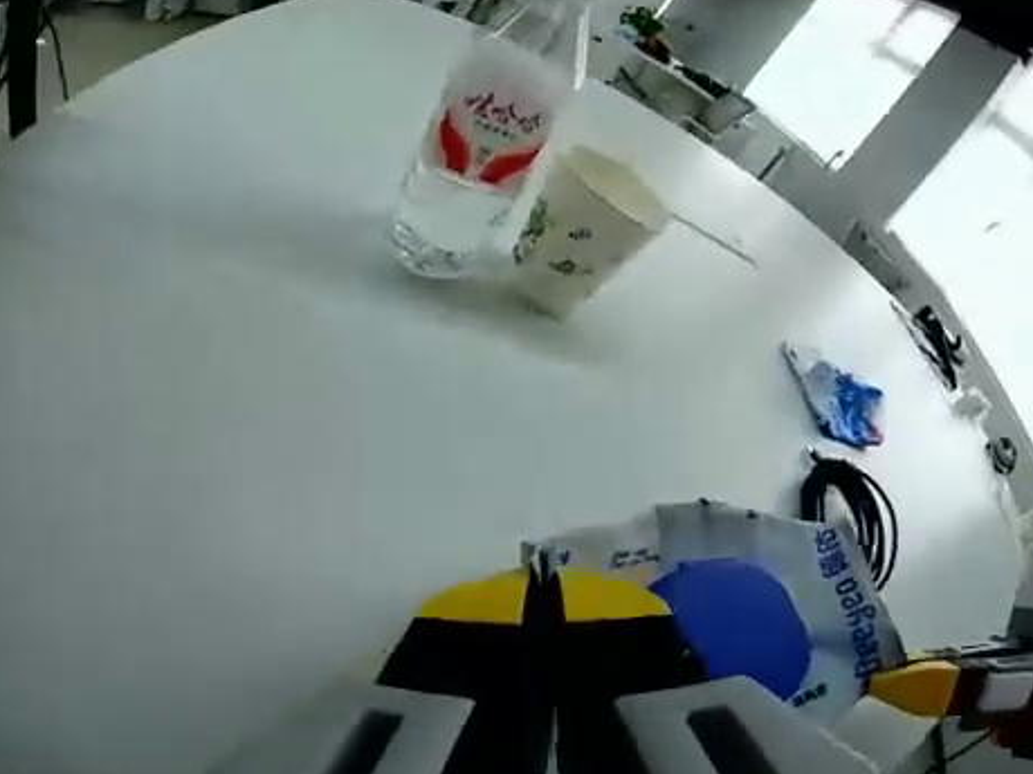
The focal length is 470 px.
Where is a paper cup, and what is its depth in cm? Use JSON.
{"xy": [591, 218], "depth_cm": 22.2}
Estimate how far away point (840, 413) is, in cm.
37.6
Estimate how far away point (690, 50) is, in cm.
480.4
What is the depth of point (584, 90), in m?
0.756
